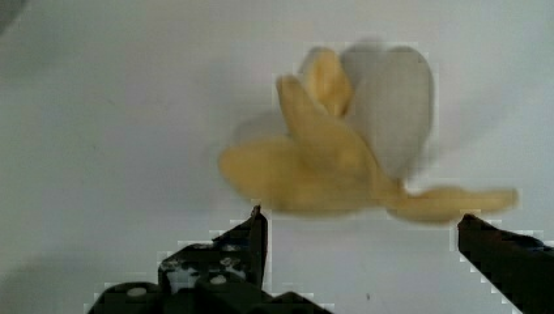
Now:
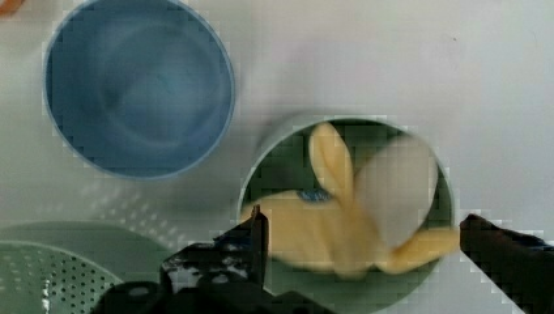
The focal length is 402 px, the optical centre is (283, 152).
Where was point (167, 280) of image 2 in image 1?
on the gripper
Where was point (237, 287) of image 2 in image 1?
on the gripper
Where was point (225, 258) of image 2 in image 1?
on the gripper
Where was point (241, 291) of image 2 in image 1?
on the gripper
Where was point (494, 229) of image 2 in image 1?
on the gripper
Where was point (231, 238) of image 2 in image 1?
on the gripper
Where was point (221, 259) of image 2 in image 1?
on the gripper
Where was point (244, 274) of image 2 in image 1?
on the gripper
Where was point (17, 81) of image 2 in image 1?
out of view
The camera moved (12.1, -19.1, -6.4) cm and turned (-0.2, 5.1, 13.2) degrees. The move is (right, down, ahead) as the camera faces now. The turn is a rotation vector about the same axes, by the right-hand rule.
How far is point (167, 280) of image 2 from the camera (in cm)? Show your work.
Same point in image 1: it moves with the camera, so can't triangulate
Depth: about 10.3 cm
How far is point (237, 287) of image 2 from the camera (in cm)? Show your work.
Same point in image 1: it moves with the camera, so can't triangulate
Depth: about 9.9 cm
